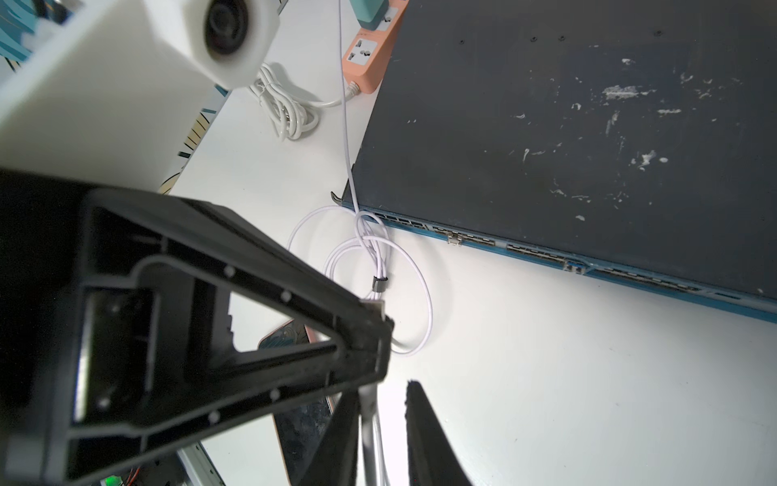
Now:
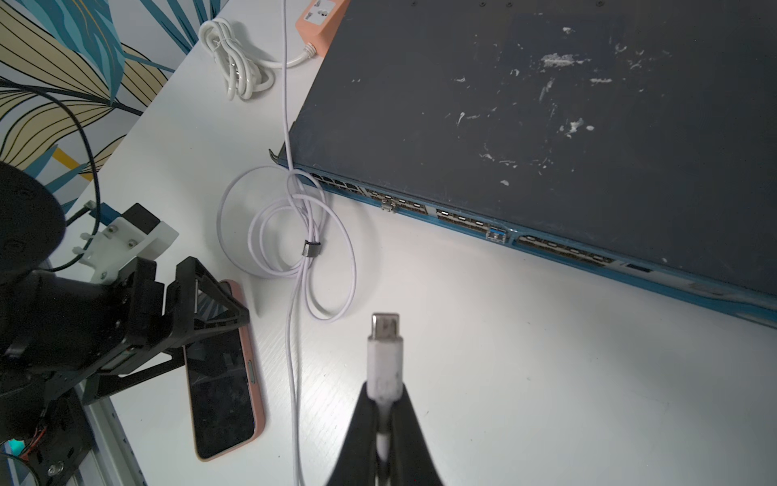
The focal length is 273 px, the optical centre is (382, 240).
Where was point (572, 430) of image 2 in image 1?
[670, 455]
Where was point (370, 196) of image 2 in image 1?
[434, 231]
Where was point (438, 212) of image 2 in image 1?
[510, 245]
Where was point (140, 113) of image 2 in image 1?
[187, 156]
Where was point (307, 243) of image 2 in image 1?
[376, 279]
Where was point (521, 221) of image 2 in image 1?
[601, 255]
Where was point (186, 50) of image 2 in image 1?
[225, 93]
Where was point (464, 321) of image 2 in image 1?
[543, 349]
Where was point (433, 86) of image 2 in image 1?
[493, 124]
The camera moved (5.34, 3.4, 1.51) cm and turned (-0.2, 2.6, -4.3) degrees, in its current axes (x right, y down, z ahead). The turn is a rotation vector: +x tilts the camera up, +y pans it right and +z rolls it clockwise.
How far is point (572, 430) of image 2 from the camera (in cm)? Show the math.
In image 1: (670, 455)
Lens distortion: small, but non-square pixels can throw off triangulation
Depth: about 18.7 cm
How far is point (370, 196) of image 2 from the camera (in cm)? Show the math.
In image 1: (434, 231)
Lens distortion: small
Corrected for the turn = (434, 231) rotated by (0.2, -2.6, 4.3) degrees = (422, 234)
Shift in x = 422 - 370 = 52 px
Pixels from centre = 422 - 382 = 40 px
Depth = (focal length * move right - pixels from centre * move ahead) / shift = (273 * 5.34 - 40 * 1.51) / 52 = (1457.82 - 60.4) / 52 = 1397.42 / 52 = 26.9 cm
